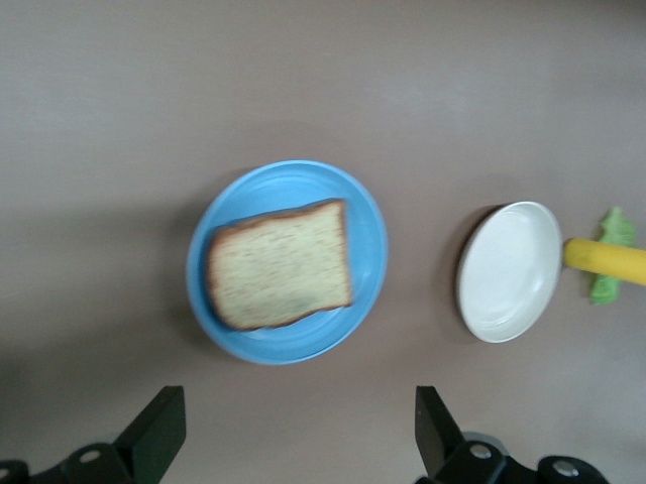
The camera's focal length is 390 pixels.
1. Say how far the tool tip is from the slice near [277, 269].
21.3 centimeters
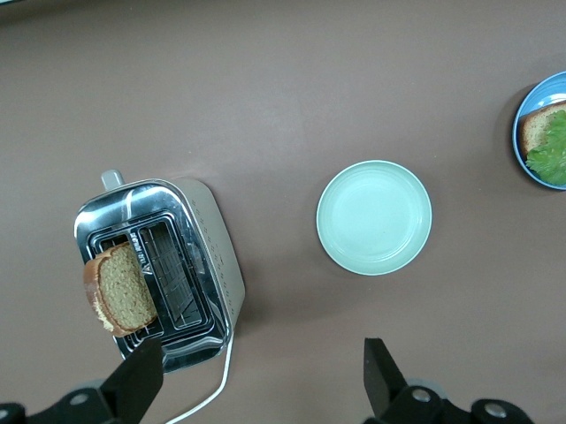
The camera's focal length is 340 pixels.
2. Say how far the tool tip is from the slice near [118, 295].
30.7 centimeters
